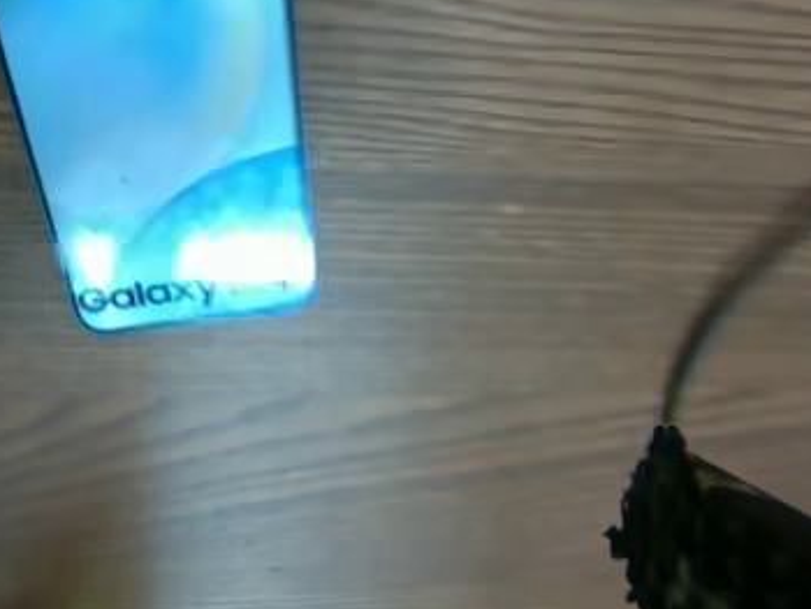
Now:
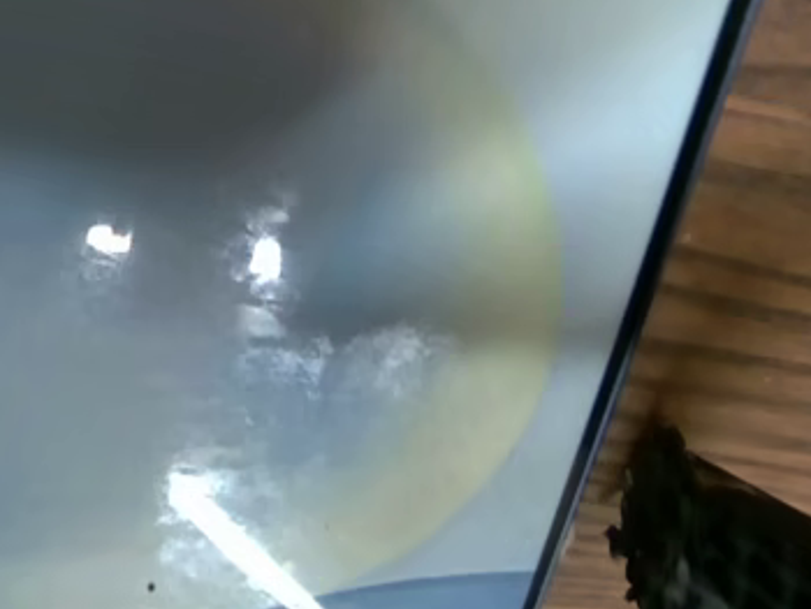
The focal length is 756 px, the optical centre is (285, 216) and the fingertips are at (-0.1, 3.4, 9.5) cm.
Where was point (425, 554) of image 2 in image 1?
[245, 142]
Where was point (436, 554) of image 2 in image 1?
[250, 141]
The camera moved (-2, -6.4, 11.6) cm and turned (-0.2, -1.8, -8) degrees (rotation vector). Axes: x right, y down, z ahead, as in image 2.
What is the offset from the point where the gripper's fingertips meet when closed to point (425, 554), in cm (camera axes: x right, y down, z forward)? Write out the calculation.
In image 1: (245, 142)
Lens distortion: small
Without the rotation = (245, 142) rotated by (0.2, 1.8, 8) degrees = (280, 136)
Parallax in y = 136 − 554 = -418 px
Pixels from centre = 136 − 216 = -80 px
Depth = (focal length × move down − pixels from centre × move ahead) / parallax = (756 × (-6.4) − (-80) × 11.6) / (-418) = (-4838.4 − (-928)) / (-418) = -3910.4 / (-418) = 9.4 cm
Right of the camera = (x − centre x) × depth / focal length = (425 − 285) × 9.4 / 756 = 1.7 cm
Down from the camera = (y − centre y) × depth / focal length = (554 − 216) × 9.4 / 756 = 4.2 cm
From the fingertips = (right, down, depth) − fingertips = (1.7, 4.2, 9.4) − (-0.1, 3.4, 9.5) = (1.8, 0.8, -0.1) cm
Between the fingers? yes
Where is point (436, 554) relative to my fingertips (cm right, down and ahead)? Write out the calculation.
In image 1: (250, 141)
Lens distortion: small
Without the rotation = (250, 141) rotated by (0.2, 1.8, 8) degrees = (285, 136)
Parallax in y = 136 − 554 = -418 px
Pixels from centre = 136 − 216 = -80 px
Depth = (focal length × move down − pixels from centre × move ahead) / parallax = (756 × (-6.4) − (-80) × 11.6) / (-418) = (-4838.4 − (-928)) / (-418) = -3910.4 / (-418) = 9.4 cm
Right of the camera = (x − centre x) × depth / focal length = (436 − 285) × 9.4 / 756 = 1.9 cm
Down from the camera = (y − centre y) × depth / focal length = (554 − 216) × 9.4 / 756 = 4.2 cm
From the fingertips = (right, down, depth) − fingertips = (1.9, 4.2, 9.4) − (-0.1, 3.4, 9.5) = (2.0, 0.8, -0.1) cm
Between the fingers? yes
